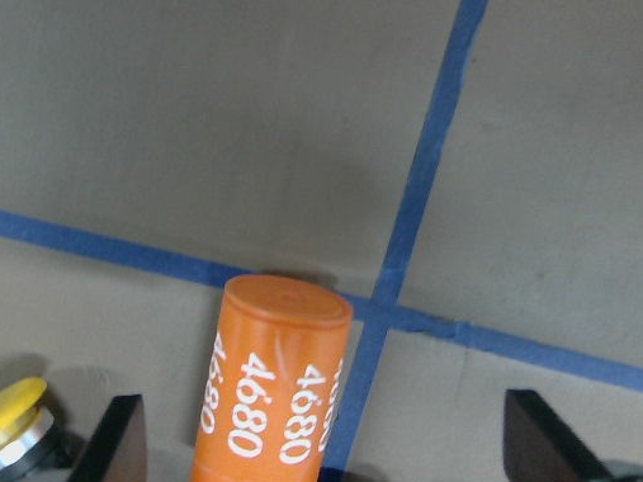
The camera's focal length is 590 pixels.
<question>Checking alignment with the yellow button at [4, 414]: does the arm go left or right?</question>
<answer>left</answer>
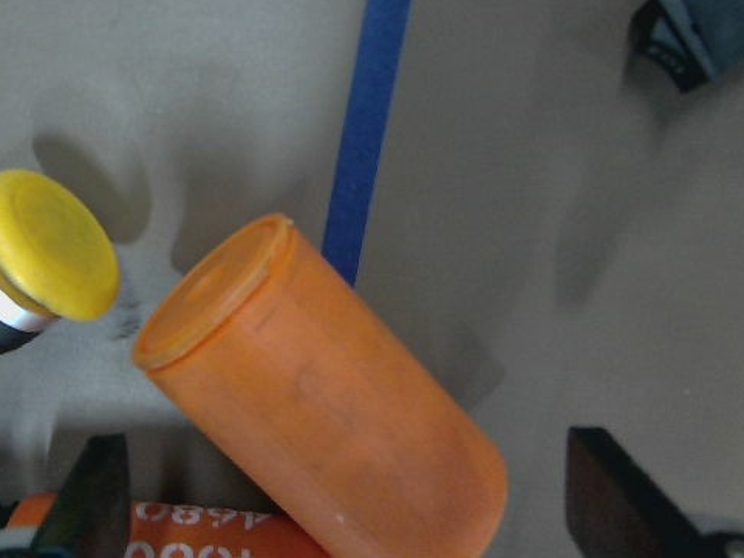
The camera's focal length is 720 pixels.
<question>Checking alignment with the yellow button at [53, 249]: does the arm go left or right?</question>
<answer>left</answer>
